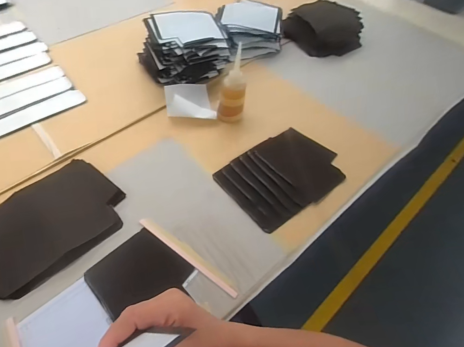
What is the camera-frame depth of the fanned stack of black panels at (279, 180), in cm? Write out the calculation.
Edges: (242, 209), (331, 150)
Actual size across the line of sight ~ 22.7 cm
Size in the image = sqrt((331 - 242)**2 + (209 - 150)**2) = 107 px
Focal length ~ 290 px
Distance = focal length * actual size / size in the image = 290 * 22.7 / 107 = 61.5 cm
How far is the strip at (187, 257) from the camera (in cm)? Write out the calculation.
Edges: (143, 219), (238, 295)
Actual size across the line of sight ~ 21.6 cm
Size in the image = sqrt((238 - 143)**2 + (295 - 219)**2) = 122 px
Distance = focal length * actual size / size in the image = 290 * 21.6 / 122 = 51.3 cm
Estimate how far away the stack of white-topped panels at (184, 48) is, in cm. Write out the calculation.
Edges: (137, 54), (231, 54)
Actual size across the line of sight ~ 24.4 cm
Size in the image = 231 - 137 = 94 px
Distance = focal length * actual size / size in the image = 290 * 24.4 / 94 = 75.3 cm
